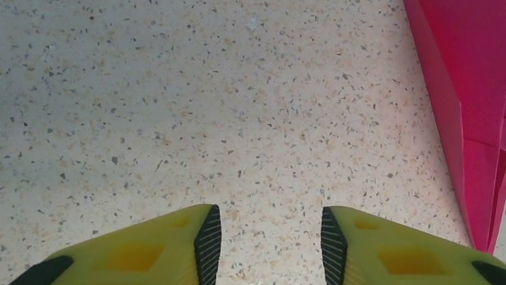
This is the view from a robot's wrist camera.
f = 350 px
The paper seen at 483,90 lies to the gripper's right.
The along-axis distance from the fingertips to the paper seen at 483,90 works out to 14.1 cm.
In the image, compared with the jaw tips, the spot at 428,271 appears lower.
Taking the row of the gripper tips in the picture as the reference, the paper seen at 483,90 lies above it.
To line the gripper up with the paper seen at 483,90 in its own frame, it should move 14.0 cm right and 3.0 cm down.
